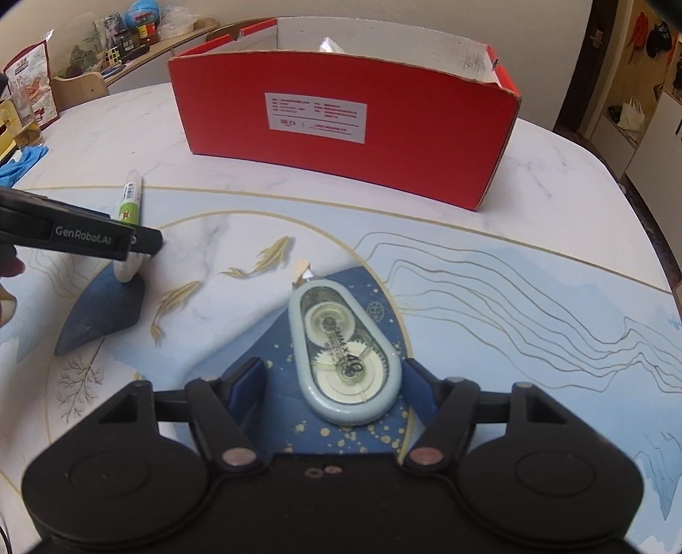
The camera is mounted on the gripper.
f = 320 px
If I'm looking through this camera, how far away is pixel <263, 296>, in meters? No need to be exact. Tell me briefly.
By my estimate, pixel <263, 296> is 0.19 meters from the camera.
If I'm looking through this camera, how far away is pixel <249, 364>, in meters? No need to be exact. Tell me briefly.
By my estimate, pixel <249, 364> is 0.13 meters from the camera.
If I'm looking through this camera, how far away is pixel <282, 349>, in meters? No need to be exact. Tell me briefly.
By my estimate, pixel <282, 349> is 0.18 meters from the camera.
